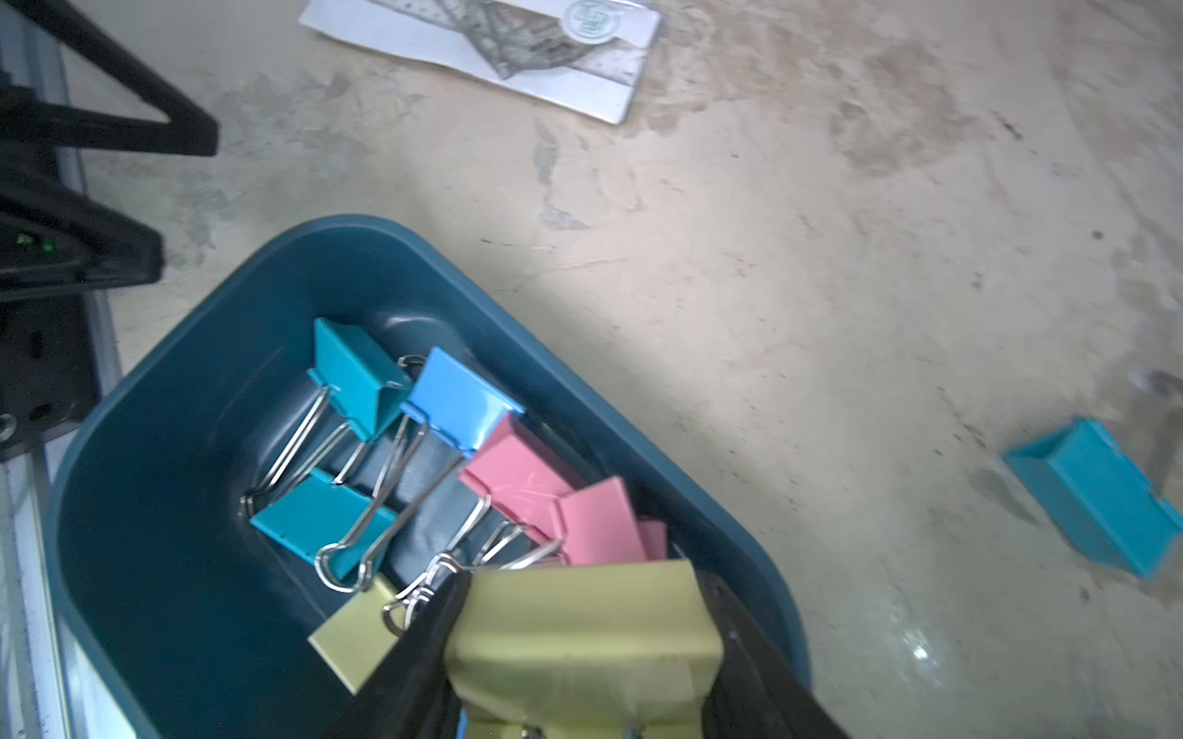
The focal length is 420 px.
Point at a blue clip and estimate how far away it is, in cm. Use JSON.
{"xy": [453, 401], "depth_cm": 18.8}
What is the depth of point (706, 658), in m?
0.069
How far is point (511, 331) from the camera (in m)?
0.148
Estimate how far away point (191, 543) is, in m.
0.176
